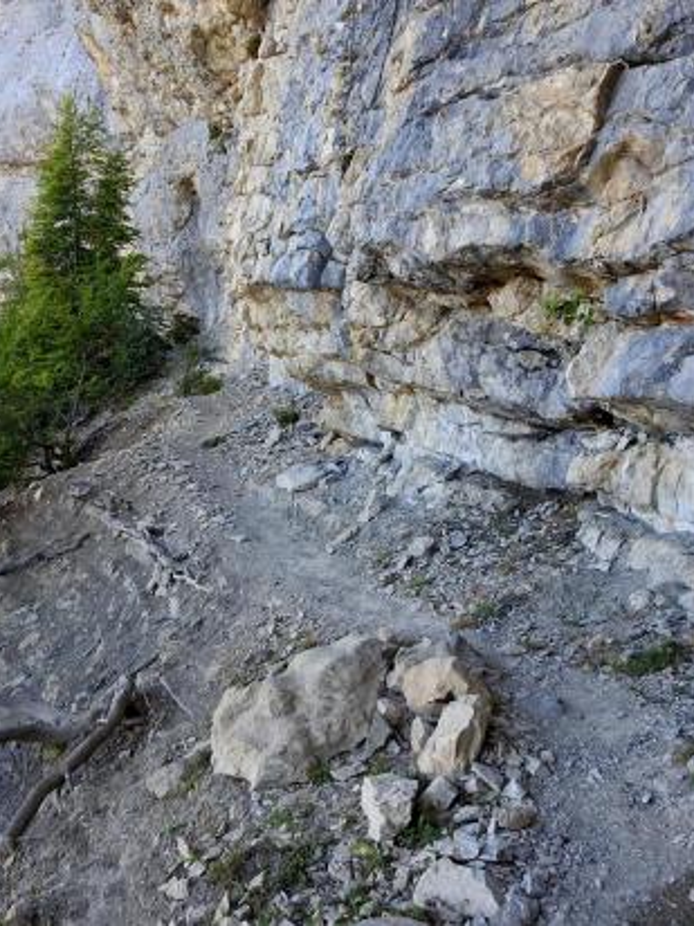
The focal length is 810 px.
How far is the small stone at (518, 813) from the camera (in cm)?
537.1
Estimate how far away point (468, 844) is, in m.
5.27
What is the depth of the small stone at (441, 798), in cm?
566.0
